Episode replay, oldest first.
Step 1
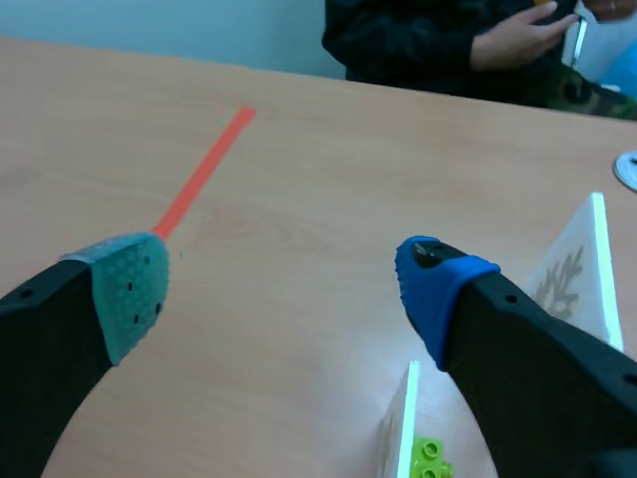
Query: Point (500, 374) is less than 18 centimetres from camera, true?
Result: Yes
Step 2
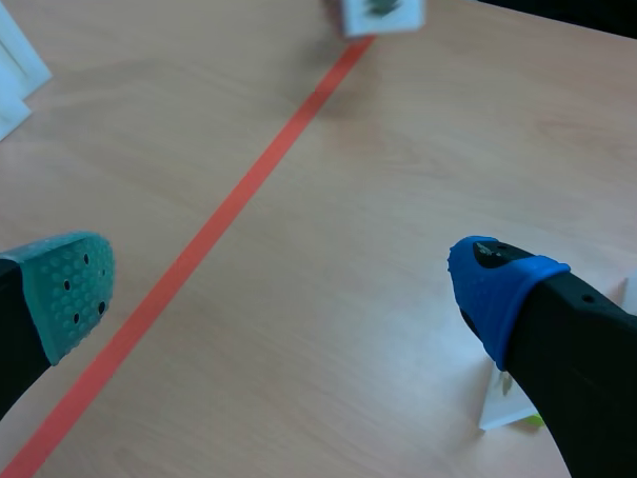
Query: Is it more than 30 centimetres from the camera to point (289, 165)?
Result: Yes
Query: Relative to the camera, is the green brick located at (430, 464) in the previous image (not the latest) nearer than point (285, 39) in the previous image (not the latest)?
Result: Yes
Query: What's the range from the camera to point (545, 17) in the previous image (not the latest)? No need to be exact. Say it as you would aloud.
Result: Sixty-three centimetres
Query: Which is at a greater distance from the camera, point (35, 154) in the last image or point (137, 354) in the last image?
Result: Point (35, 154) in the last image
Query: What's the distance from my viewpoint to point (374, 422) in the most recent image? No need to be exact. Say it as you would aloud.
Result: Twenty-nine centimetres
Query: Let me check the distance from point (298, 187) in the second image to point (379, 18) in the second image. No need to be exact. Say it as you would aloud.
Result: Sixteen centimetres
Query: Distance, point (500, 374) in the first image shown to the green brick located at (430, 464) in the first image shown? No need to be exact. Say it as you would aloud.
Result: Twenty-one centimetres
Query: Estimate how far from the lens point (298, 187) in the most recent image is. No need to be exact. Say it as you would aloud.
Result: Thirty-nine centimetres
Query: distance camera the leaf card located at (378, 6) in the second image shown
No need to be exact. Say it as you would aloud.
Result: Thirty-four centimetres
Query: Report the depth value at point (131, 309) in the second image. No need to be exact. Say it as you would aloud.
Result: Thirty-three centimetres
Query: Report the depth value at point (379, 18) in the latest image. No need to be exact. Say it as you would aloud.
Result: Thirty-five centimetres
